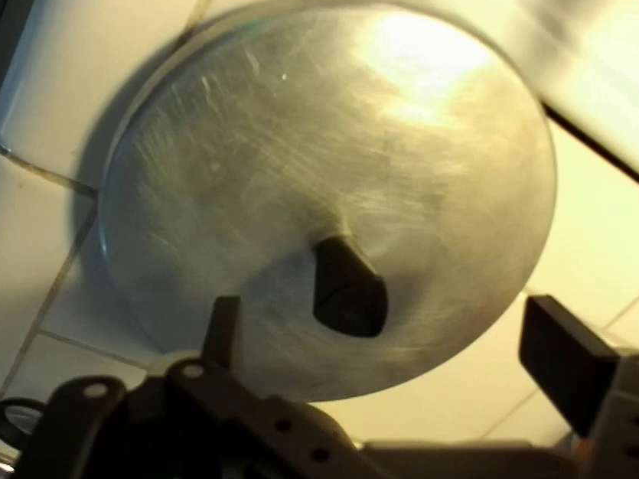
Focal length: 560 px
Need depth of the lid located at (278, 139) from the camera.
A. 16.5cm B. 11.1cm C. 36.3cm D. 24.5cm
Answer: A
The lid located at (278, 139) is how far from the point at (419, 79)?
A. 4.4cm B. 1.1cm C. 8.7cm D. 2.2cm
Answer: A
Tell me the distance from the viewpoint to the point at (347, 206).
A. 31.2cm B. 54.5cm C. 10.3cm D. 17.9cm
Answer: D
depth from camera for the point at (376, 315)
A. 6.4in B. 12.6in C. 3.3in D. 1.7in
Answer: A
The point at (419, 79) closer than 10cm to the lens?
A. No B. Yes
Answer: A
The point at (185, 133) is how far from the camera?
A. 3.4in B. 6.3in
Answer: B
